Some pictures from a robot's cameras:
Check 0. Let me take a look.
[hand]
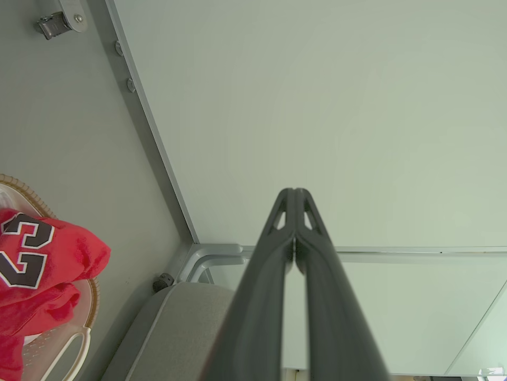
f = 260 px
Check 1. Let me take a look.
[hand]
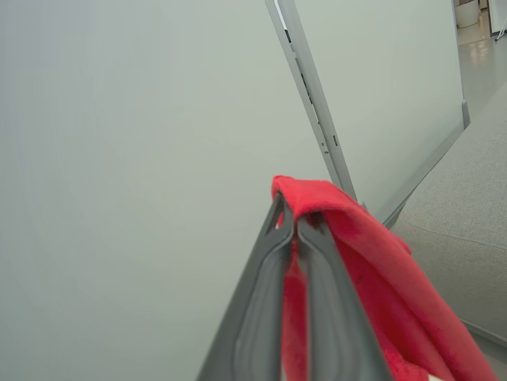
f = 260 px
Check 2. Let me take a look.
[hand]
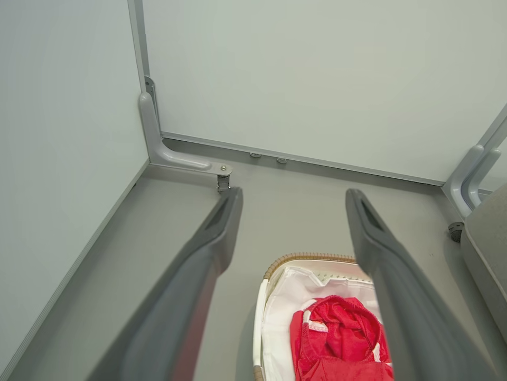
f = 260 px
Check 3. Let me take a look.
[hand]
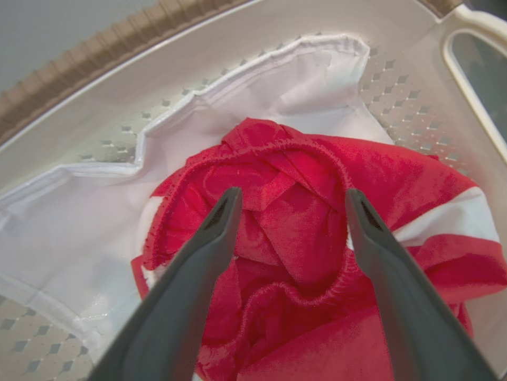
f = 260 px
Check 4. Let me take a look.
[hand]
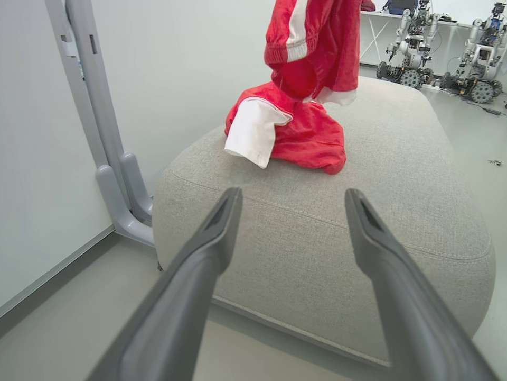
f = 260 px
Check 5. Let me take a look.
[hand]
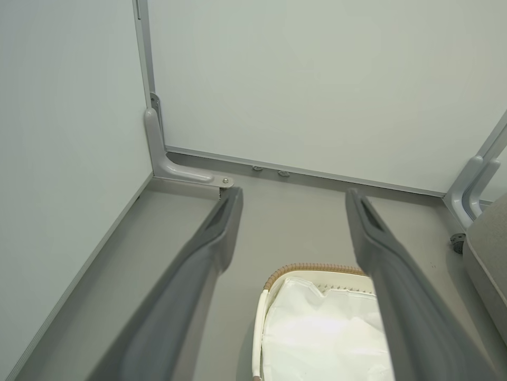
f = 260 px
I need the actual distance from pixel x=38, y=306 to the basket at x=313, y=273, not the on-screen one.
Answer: roughly 0.429 m
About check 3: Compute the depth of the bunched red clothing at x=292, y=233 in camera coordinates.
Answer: roughly 0.165 m
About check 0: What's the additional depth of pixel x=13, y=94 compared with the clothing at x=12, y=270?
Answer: roughly 0.132 m
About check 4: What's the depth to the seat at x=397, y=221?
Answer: roughly 0.331 m
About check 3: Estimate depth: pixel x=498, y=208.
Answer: roughly 0.143 m
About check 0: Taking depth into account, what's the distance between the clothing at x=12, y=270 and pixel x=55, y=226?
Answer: roughly 0.067 m
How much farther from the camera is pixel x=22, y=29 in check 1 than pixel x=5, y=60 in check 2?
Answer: 0.098 m
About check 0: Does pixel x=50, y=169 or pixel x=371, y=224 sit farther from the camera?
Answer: pixel x=371, y=224
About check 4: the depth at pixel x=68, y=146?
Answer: roughly 0.547 m
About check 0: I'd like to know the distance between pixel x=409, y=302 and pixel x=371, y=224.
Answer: roughly 0.454 m
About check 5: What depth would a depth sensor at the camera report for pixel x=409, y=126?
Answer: roughly 0.678 m
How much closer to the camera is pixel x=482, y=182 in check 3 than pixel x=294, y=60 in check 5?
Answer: 0.466 m
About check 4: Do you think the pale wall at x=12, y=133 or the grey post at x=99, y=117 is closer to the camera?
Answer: the pale wall
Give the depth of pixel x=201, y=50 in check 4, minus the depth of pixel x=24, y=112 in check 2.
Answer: 0.485 m
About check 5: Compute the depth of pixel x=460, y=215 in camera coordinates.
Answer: roughly 0.741 m
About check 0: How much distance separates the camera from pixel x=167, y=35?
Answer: roughly 0.590 m
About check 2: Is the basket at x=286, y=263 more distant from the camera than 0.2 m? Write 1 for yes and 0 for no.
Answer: 1
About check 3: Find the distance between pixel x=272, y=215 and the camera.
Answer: roughly 0.168 m
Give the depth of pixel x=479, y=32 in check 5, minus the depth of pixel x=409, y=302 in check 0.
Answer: -0.461 m
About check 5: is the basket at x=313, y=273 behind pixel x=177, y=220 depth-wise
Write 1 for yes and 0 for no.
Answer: 0
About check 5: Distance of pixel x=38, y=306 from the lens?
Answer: roughly 0.405 m
